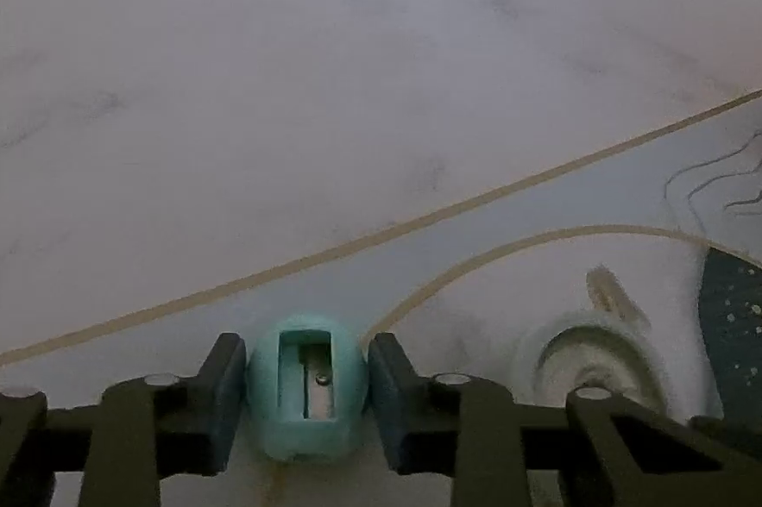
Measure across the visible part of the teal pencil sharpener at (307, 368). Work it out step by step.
Real size ≈ 3.2 cm
Opposite edges: (307, 316), (307, 460)
Apparent size = 460 - 316 = 144 px
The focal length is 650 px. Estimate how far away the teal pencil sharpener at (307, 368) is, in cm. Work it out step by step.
Depth = focal length * real size / apparent size = 650 * 3.2 / 144 = 14.4 cm
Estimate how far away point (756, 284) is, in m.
0.20
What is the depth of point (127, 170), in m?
0.21
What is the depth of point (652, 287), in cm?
19.6
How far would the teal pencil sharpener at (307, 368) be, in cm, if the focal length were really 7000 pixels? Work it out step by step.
Depth = focal length * real size / apparent size = 7000 * 3.2 / 144 = 155.6 cm
